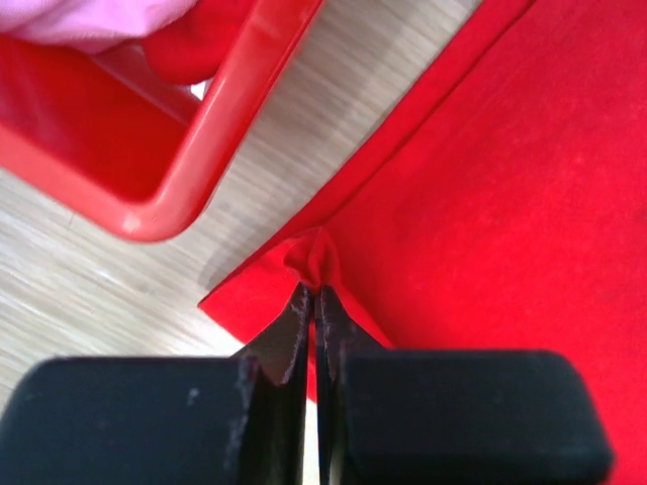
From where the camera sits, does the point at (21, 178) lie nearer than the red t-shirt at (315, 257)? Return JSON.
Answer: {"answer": true}
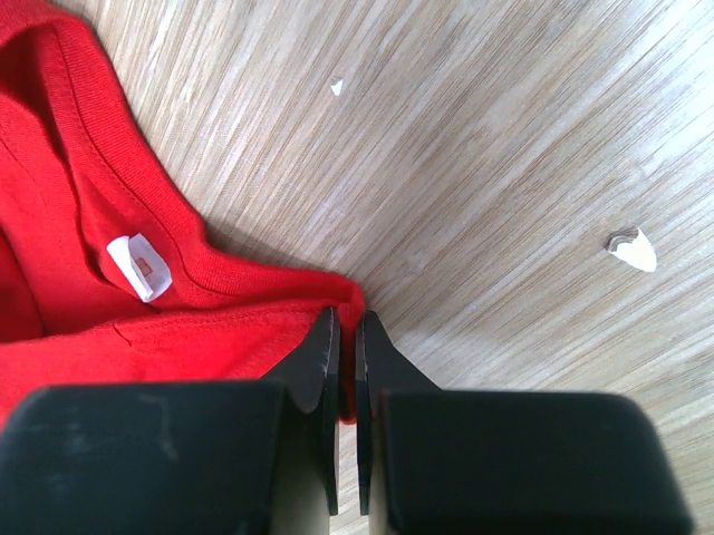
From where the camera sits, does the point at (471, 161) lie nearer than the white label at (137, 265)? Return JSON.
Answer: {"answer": true}
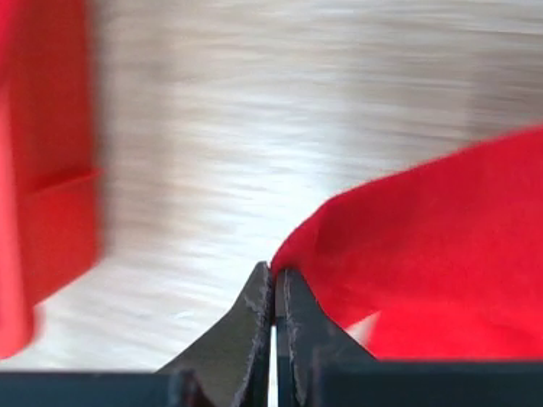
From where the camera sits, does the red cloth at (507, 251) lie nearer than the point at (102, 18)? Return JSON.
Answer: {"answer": true}
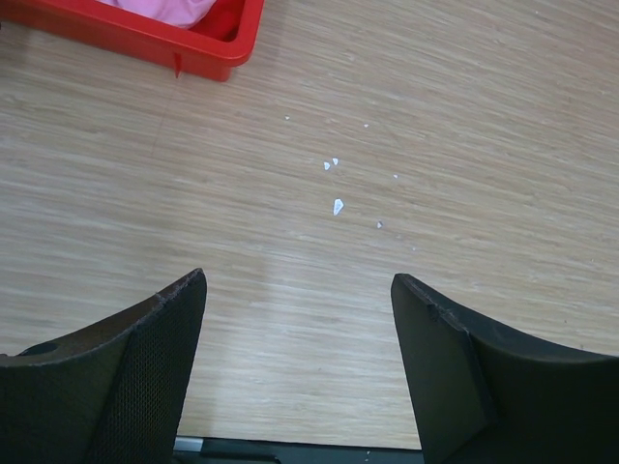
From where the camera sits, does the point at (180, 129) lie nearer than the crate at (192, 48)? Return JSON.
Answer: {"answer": false}
